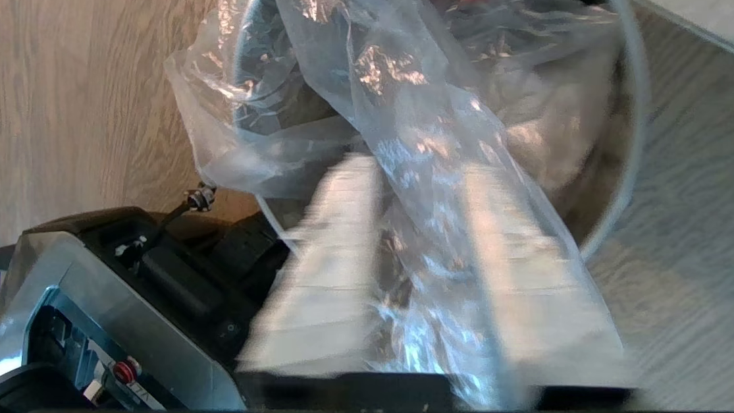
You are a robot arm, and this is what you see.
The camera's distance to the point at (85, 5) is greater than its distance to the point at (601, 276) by 223 mm.
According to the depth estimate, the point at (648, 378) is 479 mm from the camera.
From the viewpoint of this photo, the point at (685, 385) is 463 mm away.
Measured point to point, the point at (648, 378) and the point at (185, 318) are 516 mm apart.
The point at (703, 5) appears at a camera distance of 369 mm.
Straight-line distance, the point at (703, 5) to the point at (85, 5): 845 mm.
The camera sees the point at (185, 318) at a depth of 436 mm.
